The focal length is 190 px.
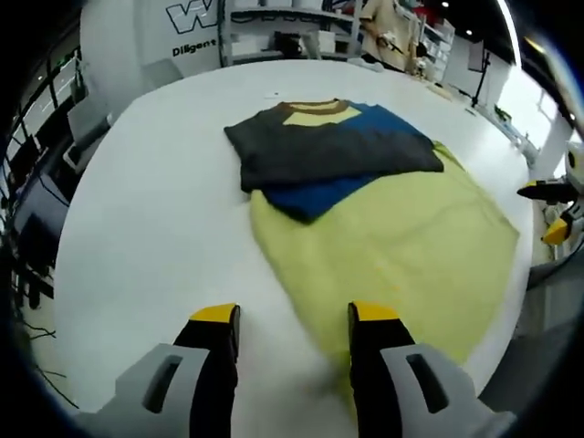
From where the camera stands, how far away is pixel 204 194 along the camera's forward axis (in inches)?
7.16

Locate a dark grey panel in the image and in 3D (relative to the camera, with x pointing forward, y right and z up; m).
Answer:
[328,151], at (0.218, 0.039, 0.081)

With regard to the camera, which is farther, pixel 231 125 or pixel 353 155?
pixel 231 125

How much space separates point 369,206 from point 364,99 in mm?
353

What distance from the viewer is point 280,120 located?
267 millimetres

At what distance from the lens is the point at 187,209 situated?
170mm

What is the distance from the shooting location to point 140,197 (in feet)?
0.58

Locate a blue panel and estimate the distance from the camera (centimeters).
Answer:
[319,192], 17.8 centimeters

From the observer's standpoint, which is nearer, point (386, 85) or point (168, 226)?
point (168, 226)

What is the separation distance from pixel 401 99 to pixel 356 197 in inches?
20.09

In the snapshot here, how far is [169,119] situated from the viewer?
0.30 metres

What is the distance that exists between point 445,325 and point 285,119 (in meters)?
0.33

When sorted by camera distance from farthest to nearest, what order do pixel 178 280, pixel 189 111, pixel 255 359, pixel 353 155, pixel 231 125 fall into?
pixel 189 111 → pixel 231 125 → pixel 353 155 → pixel 178 280 → pixel 255 359

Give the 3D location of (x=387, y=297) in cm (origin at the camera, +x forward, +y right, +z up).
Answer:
(12.7, 6.9, -6.0)

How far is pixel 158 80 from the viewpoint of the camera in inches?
38.70

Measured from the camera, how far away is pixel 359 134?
9.96 inches

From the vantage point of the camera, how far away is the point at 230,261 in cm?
14.3

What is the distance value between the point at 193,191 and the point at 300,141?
0.458 feet

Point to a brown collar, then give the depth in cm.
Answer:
(315, 107), 30.9 cm

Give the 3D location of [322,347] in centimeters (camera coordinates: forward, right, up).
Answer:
(10.8, 1.8, -8.6)

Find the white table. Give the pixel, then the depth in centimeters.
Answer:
[155, 228], 15.5 centimeters
